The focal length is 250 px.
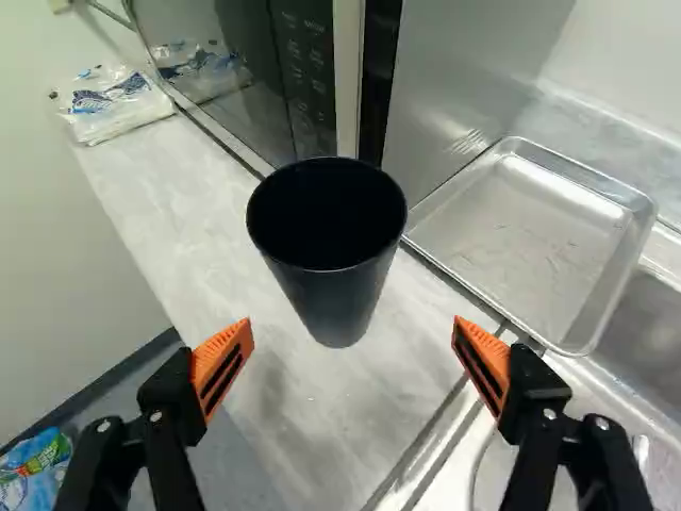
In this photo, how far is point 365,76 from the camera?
5.81 inches

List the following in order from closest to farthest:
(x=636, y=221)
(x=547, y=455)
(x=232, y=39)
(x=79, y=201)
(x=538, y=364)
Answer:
(x=547, y=455)
(x=538, y=364)
(x=232, y=39)
(x=636, y=221)
(x=79, y=201)

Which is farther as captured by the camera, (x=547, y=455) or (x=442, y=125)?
(x=442, y=125)

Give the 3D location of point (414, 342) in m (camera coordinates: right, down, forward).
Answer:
(0.068, 0.079, 0.261)

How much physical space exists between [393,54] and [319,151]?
93 mm

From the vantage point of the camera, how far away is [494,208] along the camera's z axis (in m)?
0.362

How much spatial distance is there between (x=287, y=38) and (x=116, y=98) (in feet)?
1.598

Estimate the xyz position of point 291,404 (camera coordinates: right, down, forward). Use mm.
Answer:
(-54, 128, 235)

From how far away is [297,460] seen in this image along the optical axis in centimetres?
21.1

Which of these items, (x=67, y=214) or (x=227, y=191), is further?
(x=67, y=214)

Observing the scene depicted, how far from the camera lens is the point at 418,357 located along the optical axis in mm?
254

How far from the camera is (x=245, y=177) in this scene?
1.278 ft

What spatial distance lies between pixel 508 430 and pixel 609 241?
36.1cm

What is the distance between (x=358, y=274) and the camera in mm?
126

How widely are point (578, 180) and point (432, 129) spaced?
1.047 ft

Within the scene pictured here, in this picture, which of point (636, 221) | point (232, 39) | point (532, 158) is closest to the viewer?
point (232, 39)

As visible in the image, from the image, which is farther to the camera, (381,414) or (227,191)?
(227,191)

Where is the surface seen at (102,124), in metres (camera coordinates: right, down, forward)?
(-0.416, -0.241, 0.413)

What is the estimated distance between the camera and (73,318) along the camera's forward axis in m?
0.726

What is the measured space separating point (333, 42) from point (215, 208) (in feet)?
0.943

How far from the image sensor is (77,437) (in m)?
0.911

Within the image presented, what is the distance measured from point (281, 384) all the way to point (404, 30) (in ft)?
0.933

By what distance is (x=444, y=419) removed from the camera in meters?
0.225
